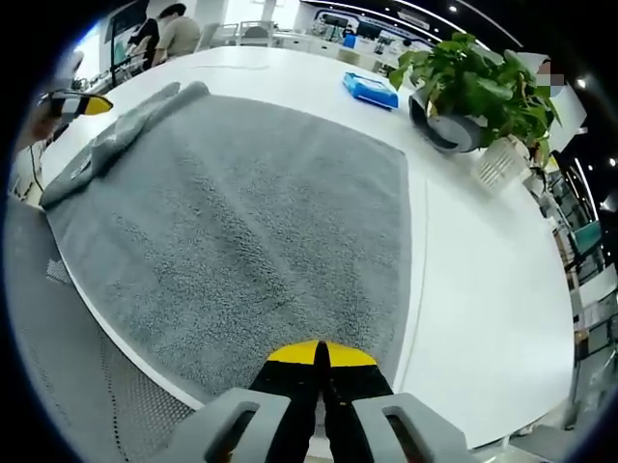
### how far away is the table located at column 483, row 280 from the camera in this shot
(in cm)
18.6 centimeters

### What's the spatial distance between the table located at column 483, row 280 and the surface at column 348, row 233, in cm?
18.7 centimeters

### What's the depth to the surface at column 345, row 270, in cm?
14.6 centimeters

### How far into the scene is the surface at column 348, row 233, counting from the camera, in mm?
164 millimeters

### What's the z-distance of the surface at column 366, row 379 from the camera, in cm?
6.8 centimeters

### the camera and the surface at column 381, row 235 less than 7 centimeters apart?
no

